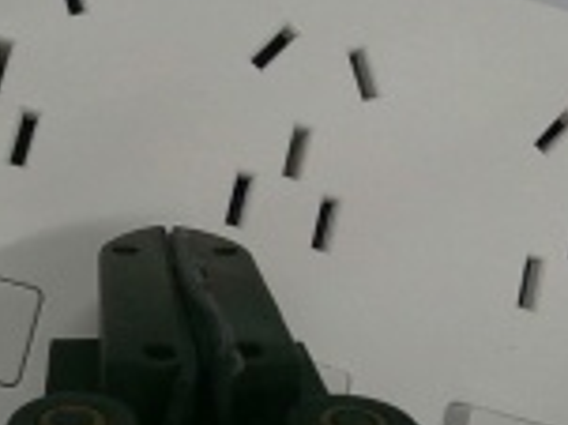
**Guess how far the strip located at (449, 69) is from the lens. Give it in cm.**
About 13.1 cm.

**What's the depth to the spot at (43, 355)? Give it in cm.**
About 10.4 cm from the camera.

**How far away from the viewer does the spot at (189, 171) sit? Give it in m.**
Roughly 0.116 m.

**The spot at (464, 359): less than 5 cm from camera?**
No.

